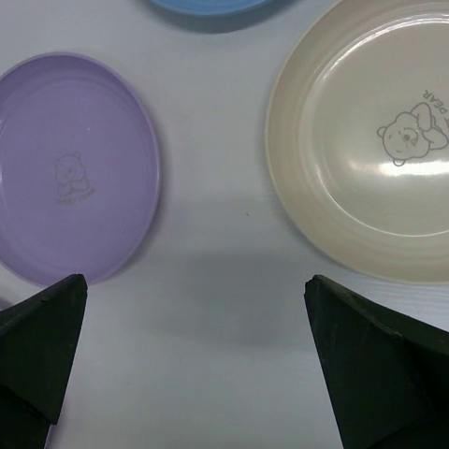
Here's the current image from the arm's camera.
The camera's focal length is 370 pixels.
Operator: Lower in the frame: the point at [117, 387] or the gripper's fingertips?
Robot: The point at [117, 387]
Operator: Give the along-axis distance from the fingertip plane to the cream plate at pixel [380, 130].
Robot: About 13.3 centimetres
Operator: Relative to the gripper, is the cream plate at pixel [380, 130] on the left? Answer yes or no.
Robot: No
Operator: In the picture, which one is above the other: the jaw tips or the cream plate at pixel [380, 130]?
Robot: The cream plate at pixel [380, 130]
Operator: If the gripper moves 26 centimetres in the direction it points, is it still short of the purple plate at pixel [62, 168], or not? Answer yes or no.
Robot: No
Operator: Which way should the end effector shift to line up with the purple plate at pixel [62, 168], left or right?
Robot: Left
